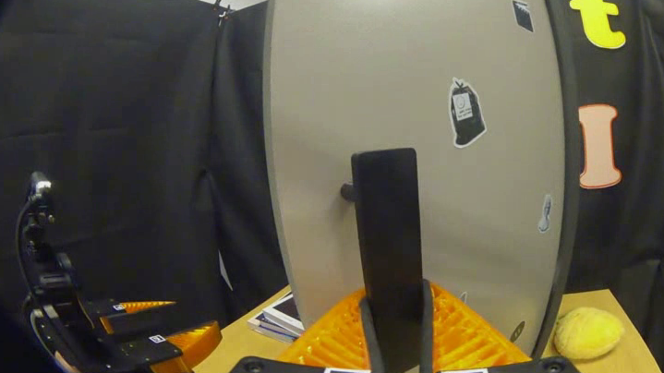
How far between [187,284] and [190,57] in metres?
0.747

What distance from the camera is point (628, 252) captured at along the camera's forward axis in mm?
463

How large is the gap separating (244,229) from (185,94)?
0.477 metres

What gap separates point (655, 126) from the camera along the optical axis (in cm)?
37.4

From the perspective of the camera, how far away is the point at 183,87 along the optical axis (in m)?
0.741

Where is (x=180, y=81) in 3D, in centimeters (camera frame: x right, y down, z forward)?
(-45.9, -31.9, 73.0)

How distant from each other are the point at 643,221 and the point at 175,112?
1.318 meters

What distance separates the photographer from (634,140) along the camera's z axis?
0.423 metres

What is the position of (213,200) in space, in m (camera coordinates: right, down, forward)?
(-0.370, 0.055, 0.870)

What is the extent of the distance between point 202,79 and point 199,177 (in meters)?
0.323

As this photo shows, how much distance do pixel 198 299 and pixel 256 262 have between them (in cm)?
24.9

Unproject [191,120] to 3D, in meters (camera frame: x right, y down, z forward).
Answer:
(-0.420, -0.201, 0.777)

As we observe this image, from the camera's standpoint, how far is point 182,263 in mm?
778

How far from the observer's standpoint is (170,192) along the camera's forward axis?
755mm

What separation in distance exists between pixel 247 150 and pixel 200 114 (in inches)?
7.52

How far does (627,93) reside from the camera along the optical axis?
0.408m

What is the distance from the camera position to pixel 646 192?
422 millimetres

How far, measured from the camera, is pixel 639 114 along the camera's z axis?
0.400 m
